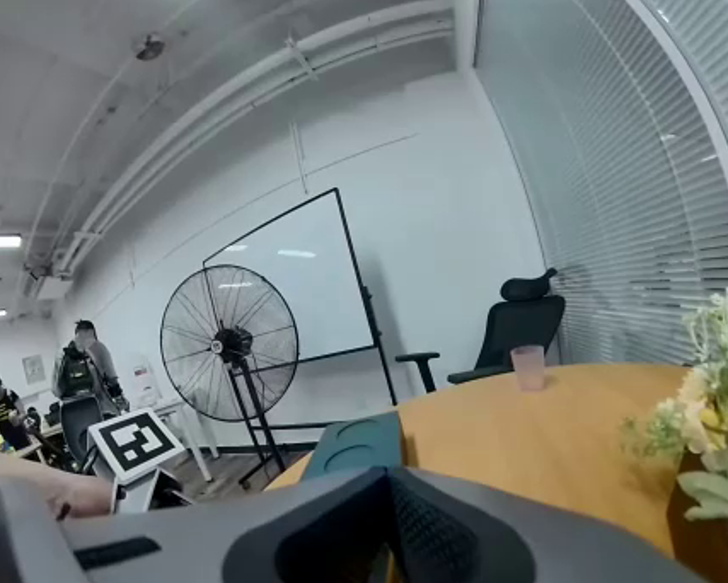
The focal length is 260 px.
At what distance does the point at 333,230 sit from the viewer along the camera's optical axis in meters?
1.41

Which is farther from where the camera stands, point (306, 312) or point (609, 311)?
point (306, 312)

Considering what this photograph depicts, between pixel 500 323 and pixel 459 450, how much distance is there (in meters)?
1.03

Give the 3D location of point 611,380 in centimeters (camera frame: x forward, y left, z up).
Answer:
(39.2, -53.4, -16.9)

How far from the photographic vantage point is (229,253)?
166.7cm

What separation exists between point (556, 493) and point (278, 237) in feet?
5.30

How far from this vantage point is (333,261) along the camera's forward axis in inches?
55.32

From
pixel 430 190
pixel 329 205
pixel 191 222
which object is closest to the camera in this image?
pixel 329 205

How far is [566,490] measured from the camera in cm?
19.6

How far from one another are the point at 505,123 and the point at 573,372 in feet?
4.48

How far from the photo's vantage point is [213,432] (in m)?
2.15

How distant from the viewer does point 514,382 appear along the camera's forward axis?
0.56 metres

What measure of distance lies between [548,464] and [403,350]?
54.71 inches

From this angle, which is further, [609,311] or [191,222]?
[191,222]

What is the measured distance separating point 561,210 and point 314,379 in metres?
1.80

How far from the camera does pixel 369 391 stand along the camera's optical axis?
168.1cm

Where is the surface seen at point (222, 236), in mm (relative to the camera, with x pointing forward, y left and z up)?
(2107, 1201, 501)

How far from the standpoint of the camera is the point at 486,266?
148.0 centimetres

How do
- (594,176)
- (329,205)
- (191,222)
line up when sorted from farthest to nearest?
(191,222) → (329,205) → (594,176)

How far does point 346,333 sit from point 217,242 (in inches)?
60.57

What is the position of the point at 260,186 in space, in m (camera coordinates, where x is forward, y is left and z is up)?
(2.017, 0.832, 0.859)

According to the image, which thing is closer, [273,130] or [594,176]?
[594,176]

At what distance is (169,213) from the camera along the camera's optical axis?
2.36 metres
